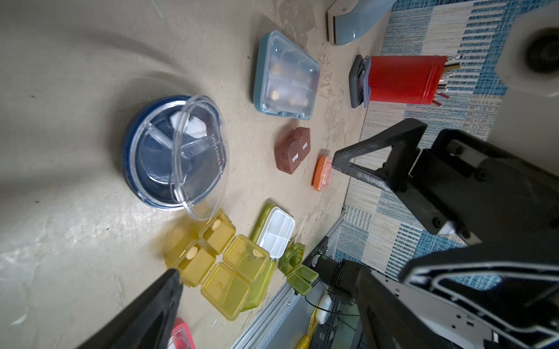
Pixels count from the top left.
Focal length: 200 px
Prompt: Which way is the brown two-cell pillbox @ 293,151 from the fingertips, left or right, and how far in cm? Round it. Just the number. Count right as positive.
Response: 3

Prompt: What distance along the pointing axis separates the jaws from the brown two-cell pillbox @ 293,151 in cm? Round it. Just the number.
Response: 16

